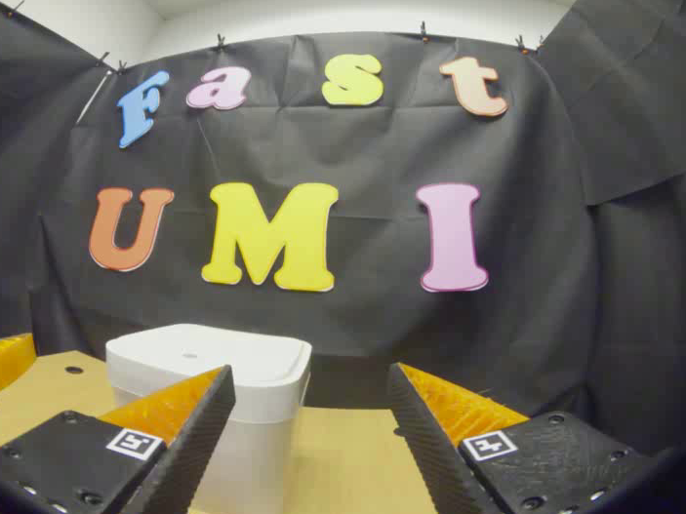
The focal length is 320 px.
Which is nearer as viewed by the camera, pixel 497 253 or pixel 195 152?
pixel 497 253

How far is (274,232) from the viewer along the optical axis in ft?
2.436

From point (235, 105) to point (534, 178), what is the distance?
899 millimetres

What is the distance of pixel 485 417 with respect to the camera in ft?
0.307

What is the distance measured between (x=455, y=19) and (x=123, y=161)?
199.4 centimetres

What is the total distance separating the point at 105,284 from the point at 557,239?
1252 millimetres

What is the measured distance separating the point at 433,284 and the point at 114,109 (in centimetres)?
129.2

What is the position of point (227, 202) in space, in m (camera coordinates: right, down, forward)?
(-0.300, -0.159, 0.758)

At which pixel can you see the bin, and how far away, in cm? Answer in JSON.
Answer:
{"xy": [262, 445], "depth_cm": 22.0}

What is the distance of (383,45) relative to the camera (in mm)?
818

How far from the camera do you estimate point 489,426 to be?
8.7 centimetres

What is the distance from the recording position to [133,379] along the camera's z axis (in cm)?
21.5

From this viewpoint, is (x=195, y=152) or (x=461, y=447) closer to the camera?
(x=461, y=447)

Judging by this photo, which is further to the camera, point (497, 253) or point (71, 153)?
point (71, 153)

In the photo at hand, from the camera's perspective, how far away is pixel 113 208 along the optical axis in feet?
2.490

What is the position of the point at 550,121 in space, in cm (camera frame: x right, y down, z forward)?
(61.2, -41.9, 66.2)

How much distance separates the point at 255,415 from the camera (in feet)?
0.713

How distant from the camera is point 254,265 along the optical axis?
735mm
